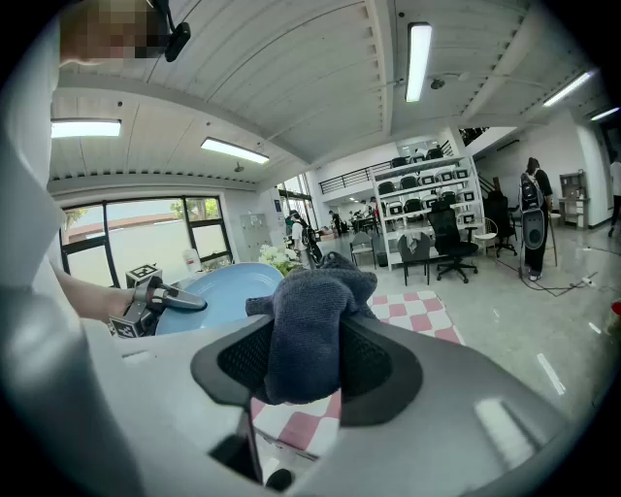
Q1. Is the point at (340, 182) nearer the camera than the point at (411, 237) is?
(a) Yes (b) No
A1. b

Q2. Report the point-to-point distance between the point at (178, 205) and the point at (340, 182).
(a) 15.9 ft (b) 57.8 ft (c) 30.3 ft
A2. a

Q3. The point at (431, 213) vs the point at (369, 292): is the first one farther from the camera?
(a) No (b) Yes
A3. b

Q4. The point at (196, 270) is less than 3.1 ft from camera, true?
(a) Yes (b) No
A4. b

